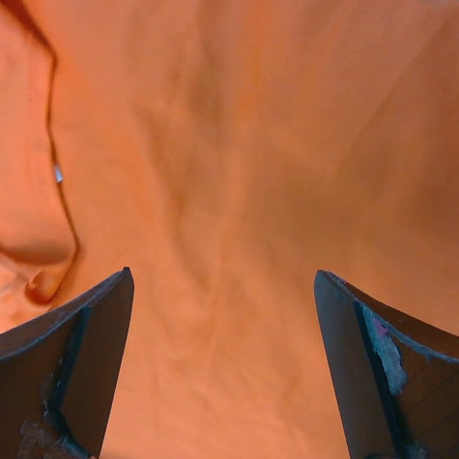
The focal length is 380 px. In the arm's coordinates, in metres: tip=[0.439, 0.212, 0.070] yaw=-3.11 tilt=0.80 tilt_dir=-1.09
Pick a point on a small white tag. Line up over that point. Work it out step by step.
Small white tag: at (58, 174)
Spot straight below the gripper: (265, 252)
Offset right in the image: about -0.142 m
Offset up in the image: about 0.040 m
Image right, in the arm's axes = (cos(yaw), sin(yaw)) = (cos(-3.11), sin(-3.11)) = (-1.000, -0.032)
Image up, in the arm's axes = (-sin(yaw), cos(yaw)) = (0.032, -1.000)
Move = offset right * image right + offset up * image up = -0.142 * (-1.000, -0.032) + 0.040 * (0.032, -1.000) = (0.143, -0.035) m
Goal = tip + move = (0.439, 0.212) + (0.143, -0.035) = (0.582, 0.177) m
Length of the move = sqrt(0.143^2 + (-0.035)^2) = 0.147 m
Already lined up (within 0.02 m)? 0.147 >= 0.02, so no
